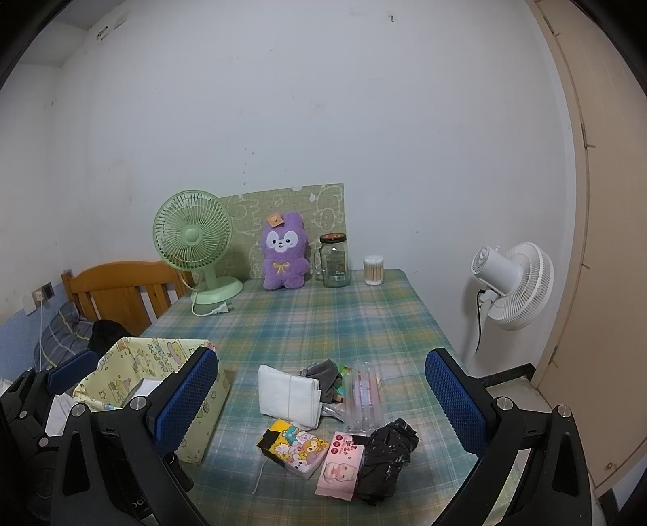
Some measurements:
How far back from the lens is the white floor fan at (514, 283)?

Approx. 577 mm

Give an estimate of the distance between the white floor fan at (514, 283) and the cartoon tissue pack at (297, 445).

Approx. 710 mm

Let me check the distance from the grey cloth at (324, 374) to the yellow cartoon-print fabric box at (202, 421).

Approx. 171 mm

